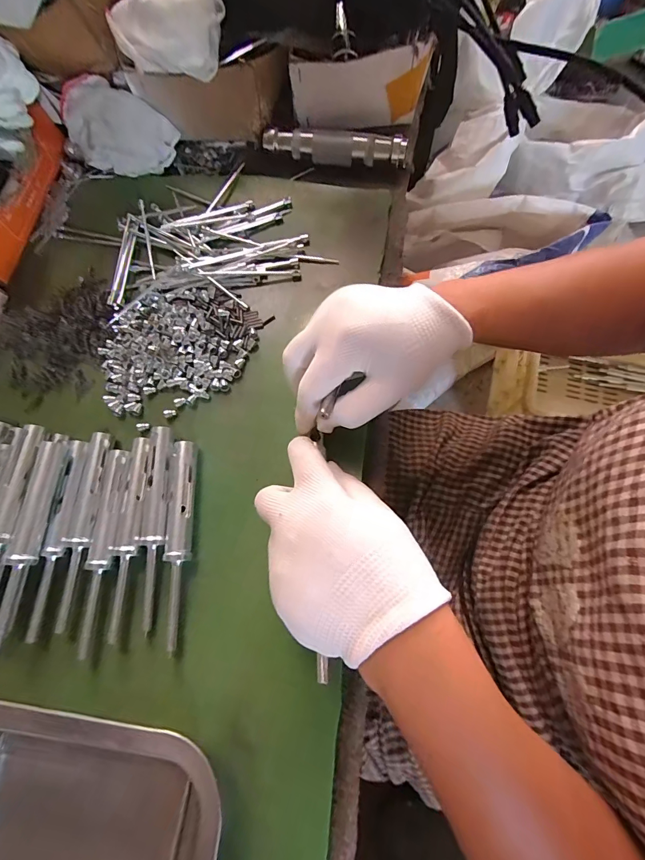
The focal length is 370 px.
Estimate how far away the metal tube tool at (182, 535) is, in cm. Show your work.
Edges: (185, 441), (170, 657)
Actual size parallel to the image plane ≈ 15.8 cm
Apparent size = √((185 − 170)² + (657 − 441)²) = 217 px
Distance from the camera = focal length × actual size ÷ apparent size = 370 × 15.8 ÷ 217 = 26.9 cm
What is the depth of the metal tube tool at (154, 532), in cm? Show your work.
Edges: (161, 426), (145, 636)
Actual size parallel to the image plane ≈ 15.5 cm
Apparent size = √((161 − 145)² + (636 − 426)²) = 211 px
Distance from the camera = focal length × actual size ÷ apparent size = 370 × 15.5 ÷ 211 = 27.2 cm
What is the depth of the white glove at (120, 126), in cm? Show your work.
Edges: (61, 98), (174, 158)
Actual size parallel to the image plane ≈ 12.6 cm
Apparent size = √((174 − 61)² + (158 − 98)²) = 128 px
Distance from the camera = focal length × actual size ÷ apparent size = 370 × 12.6 ÷ 128 = 36.4 cm
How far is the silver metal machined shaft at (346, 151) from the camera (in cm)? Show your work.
Edges: (262, 146), (410, 151)
Actual size parallel to the image plane ≈ 14.6 cm
Apparent size = √((410 − 262)² + (151 − 146)²) = 148 px
Distance from the camera = focal length × actual size ÷ apparent size = 370 × 14.6 ÷ 148 = 36.5 cm
